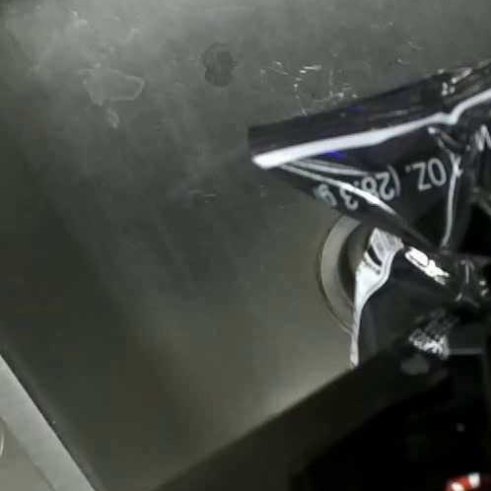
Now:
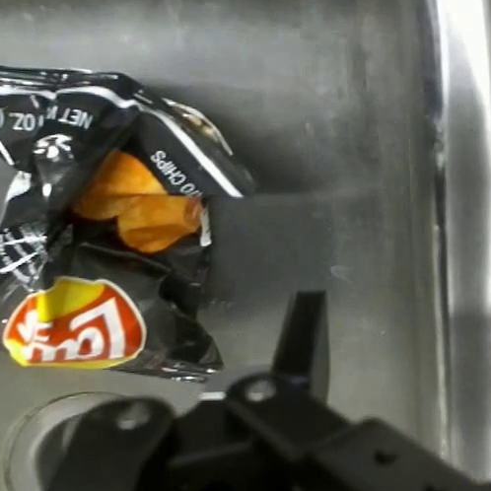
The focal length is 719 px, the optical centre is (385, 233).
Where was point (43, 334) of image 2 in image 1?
hidden
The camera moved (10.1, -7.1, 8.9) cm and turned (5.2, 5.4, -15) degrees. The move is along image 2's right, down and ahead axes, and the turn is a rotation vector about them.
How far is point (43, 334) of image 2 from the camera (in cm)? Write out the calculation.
Same point in image 1: hidden, so can't triangulate
Depth: about 26.5 cm
